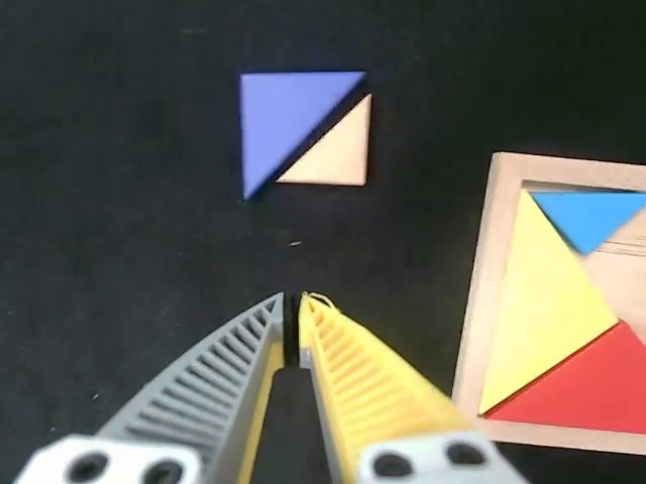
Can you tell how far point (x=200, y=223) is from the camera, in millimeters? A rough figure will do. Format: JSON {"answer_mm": 192}
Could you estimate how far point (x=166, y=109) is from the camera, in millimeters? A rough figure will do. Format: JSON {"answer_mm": 184}
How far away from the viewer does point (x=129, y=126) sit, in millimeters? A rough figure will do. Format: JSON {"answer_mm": 186}
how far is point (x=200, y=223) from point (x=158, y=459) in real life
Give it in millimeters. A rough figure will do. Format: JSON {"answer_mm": 131}
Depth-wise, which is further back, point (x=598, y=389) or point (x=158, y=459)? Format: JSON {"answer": "point (x=598, y=389)"}
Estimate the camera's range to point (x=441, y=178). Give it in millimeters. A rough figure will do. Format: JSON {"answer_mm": 186}
